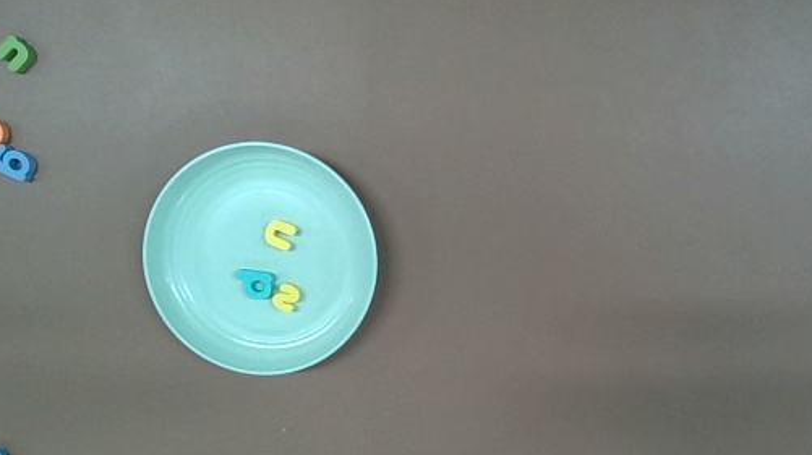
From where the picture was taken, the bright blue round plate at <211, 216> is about 54.1 centimeters away.
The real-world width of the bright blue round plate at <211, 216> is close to 19.7 centimeters.
